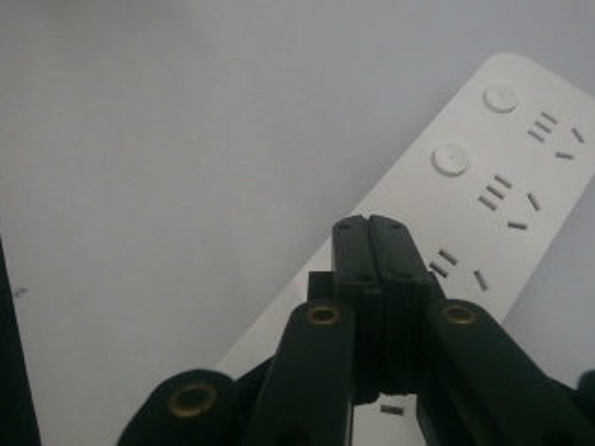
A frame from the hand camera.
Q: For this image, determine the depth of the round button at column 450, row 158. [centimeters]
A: 16.8 cm.
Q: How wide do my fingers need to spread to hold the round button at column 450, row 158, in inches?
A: 0.6 in.
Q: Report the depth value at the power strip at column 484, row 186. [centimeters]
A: 16.6 cm.
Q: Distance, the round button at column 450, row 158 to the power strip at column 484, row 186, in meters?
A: 0.018 m.
